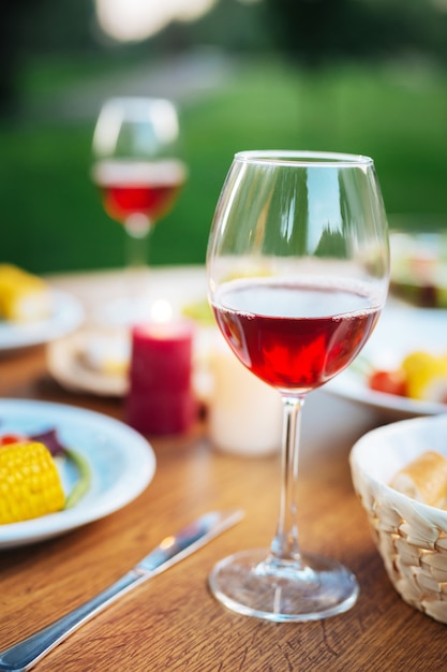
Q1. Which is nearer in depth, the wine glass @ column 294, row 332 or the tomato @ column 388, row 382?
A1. the wine glass

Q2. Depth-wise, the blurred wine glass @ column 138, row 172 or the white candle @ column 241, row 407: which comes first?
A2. the white candle

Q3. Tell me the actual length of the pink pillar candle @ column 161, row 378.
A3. 7.5 cm

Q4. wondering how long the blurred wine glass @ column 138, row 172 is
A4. 19.9 cm

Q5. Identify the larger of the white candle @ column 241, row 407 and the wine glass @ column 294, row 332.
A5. the wine glass

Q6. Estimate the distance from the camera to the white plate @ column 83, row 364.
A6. 103.7 cm

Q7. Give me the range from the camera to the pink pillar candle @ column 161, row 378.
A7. 95.1 cm

